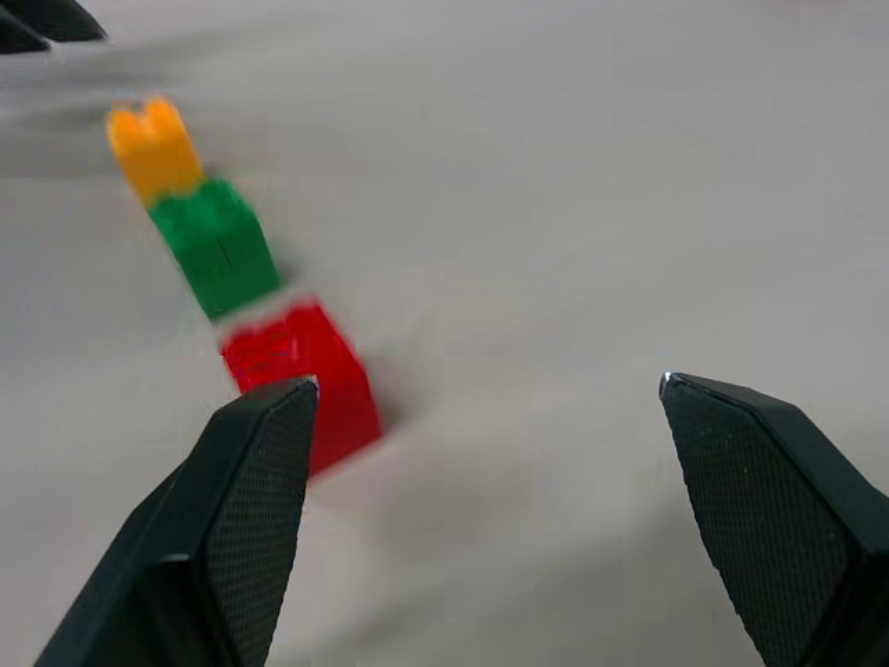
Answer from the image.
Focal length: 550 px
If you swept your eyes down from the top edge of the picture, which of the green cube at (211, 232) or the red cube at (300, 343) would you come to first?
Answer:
the green cube
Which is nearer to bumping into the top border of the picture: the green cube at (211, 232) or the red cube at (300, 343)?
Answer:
the green cube
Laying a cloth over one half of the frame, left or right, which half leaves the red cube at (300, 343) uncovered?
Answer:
right
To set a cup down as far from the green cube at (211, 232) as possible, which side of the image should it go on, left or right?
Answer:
right
